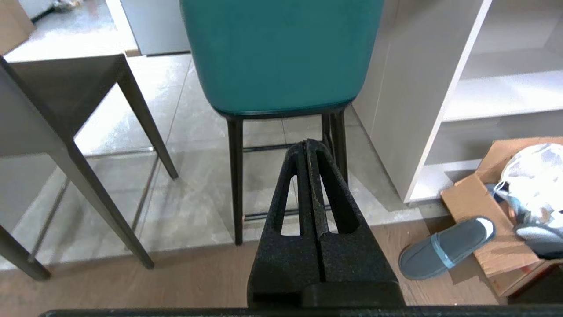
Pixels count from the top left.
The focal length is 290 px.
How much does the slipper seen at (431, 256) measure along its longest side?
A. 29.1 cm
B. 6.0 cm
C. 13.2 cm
A. 29.1 cm
